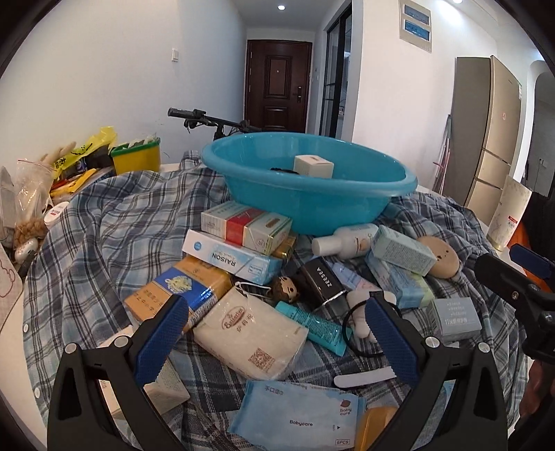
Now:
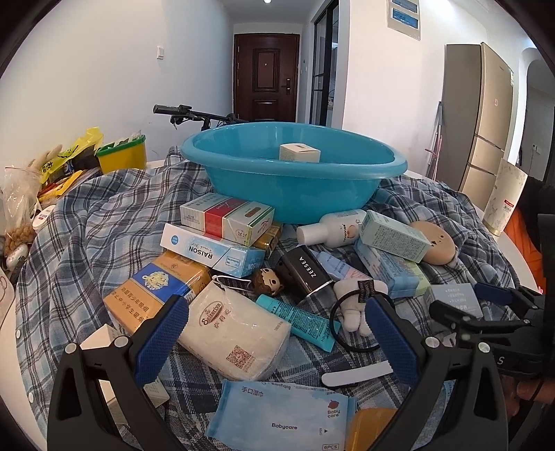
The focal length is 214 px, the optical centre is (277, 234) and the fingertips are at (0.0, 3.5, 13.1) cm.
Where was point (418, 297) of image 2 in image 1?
[423, 308]
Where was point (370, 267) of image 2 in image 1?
[380, 279]
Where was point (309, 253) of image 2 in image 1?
[325, 264]
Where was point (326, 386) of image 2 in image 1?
[338, 387]
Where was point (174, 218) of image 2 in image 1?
[192, 223]
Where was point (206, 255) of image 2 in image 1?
[230, 262]
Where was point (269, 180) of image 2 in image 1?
[287, 193]
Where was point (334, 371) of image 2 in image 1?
[345, 373]
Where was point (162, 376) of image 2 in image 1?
[184, 376]
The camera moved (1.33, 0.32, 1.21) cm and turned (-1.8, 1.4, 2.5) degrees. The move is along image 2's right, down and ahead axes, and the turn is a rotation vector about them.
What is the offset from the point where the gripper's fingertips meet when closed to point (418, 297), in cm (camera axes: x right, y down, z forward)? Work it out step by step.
Match in image 1: (423, 308)
Lens distortion: too large to triangulate
Estimated depth ≈ 18.3 cm
Right of the camera ≈ 15.0 cm
Down from the camera ≈ 6.7 cm
From the fingertips = (right, down, depth) - fingertips = (15.0, 6.7, 18.3) - (0.0, 3.5, 13.1) = (15.0, 3.2, 5.2) cm
If I closed now, would that point be between the fingertips? no
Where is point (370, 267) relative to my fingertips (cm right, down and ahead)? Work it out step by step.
Match in image 1: (380, 279)
Lens distortion: too large to triangulate
Estimated depth ≈ 20.1 cm
Right of the camera ≈ 9.5 cm
Down from the camera ≈ 3.4 cm
From the fingertips = (right, down, depth) - fingertips = (9.5, 3.4, 20.1) - (0.0, 3.5, 13.1) = (9.5, -0.1, 7.0) cm
If I closed now, would that point be between the fingertips? no
